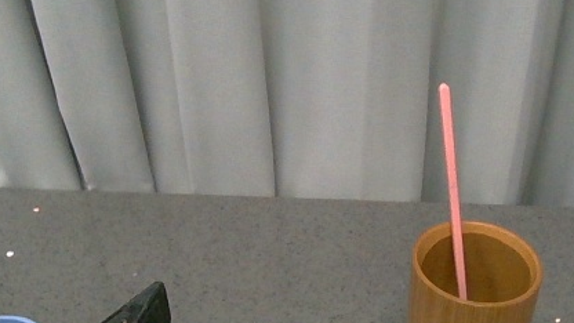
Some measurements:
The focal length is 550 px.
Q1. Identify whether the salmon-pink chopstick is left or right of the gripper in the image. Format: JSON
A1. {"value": "right"}

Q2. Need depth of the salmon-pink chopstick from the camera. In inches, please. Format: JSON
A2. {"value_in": 14.5}

